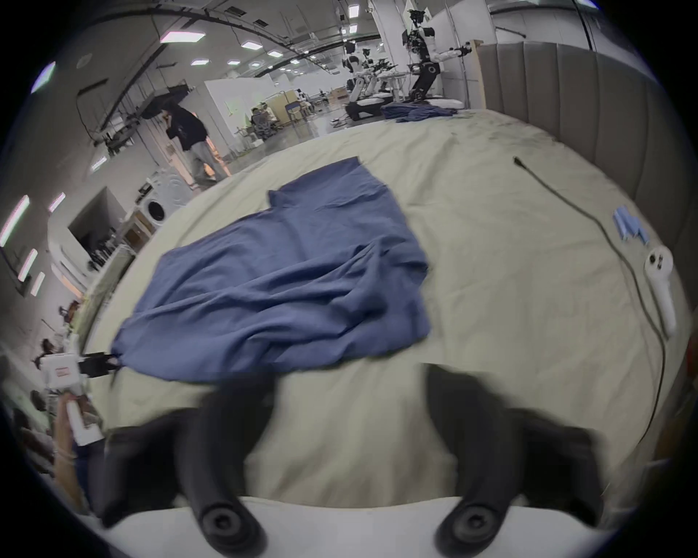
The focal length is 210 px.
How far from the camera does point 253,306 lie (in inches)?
8.63

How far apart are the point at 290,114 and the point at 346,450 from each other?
7167 millimetres

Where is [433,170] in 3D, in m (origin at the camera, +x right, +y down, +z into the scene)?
(0.146, -0.188, 0.308)

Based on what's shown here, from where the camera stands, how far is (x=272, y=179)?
52.7cm

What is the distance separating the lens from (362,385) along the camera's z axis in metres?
0.143

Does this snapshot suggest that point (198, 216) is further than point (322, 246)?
Yes

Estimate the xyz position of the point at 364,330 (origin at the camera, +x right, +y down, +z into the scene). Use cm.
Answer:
(1.3, 4.3, 17.1)

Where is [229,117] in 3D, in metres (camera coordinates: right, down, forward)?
(-3.809, -5.183, 4.531)

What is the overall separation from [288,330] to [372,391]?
94mm

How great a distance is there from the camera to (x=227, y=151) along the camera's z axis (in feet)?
17.204

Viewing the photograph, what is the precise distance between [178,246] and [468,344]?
695mm

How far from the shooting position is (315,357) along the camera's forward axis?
6.57 inches

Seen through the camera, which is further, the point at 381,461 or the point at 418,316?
the point at 418,316

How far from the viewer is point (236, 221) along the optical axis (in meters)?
0.402

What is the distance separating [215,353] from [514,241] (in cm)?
35.0

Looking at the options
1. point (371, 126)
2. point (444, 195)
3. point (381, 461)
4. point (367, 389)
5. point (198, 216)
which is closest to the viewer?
point (381, 461)

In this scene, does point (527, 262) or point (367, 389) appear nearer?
point (367, 389)

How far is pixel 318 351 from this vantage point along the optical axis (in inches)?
6.69

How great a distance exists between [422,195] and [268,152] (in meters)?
4.629

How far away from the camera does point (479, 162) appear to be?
0.298 meters

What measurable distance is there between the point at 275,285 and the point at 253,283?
3.1 centimetres

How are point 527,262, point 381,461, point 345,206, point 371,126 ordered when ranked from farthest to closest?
point 371,126
point 345,206
point 527,262
point 381,461

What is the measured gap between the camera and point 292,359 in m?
0.171
